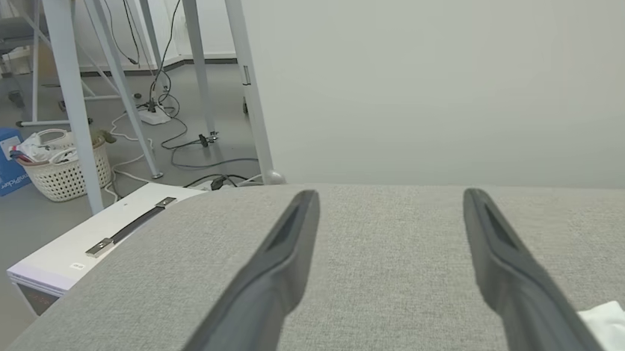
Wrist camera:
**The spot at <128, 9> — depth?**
242.1 centimetres

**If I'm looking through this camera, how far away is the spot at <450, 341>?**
22.7 centimetres

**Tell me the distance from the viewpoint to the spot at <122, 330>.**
29.6 centimetres

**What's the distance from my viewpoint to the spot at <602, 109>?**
49.8 centimetres

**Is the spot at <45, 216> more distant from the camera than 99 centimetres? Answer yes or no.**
yes

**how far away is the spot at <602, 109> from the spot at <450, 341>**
49.9 centimetres

